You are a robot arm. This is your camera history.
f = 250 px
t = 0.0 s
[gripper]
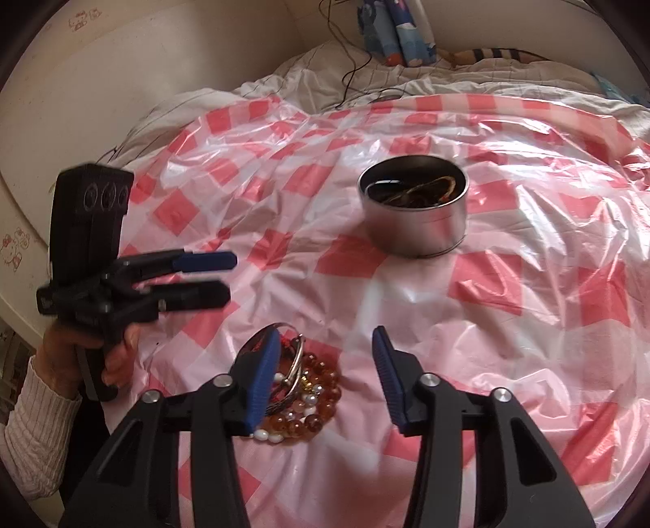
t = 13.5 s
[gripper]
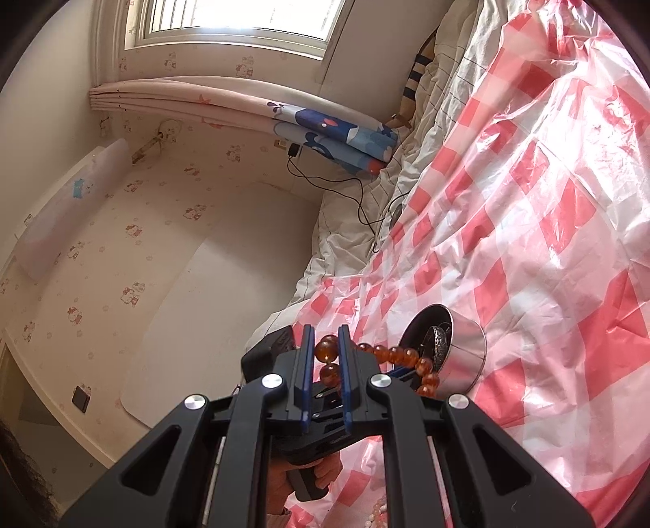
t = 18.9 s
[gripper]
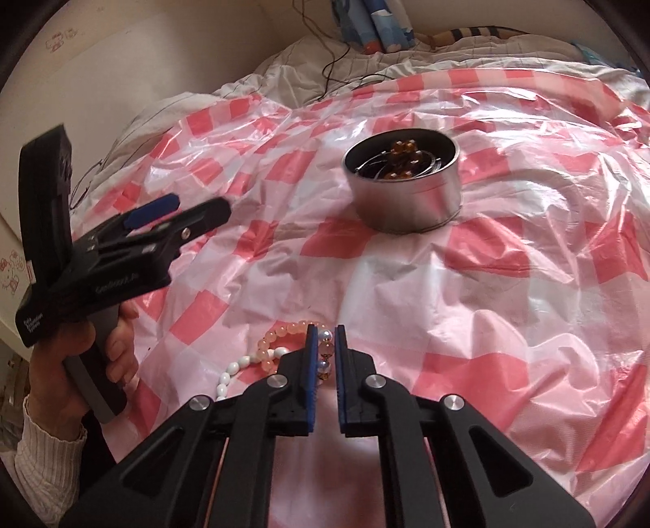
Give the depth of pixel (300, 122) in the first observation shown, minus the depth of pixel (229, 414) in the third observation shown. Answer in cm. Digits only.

47.2

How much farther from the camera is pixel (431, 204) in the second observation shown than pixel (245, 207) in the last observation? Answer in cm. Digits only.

14.4

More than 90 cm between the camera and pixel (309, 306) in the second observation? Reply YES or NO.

NO

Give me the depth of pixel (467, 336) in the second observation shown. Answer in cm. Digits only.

20.0

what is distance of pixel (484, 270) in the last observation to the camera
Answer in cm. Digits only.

12.7

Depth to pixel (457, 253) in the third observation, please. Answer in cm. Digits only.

14.3

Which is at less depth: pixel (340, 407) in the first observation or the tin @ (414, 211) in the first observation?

pixel (340, 407) in the first observation

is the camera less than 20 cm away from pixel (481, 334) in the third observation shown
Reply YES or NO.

YES

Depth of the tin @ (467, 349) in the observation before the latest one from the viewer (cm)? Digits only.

19.1

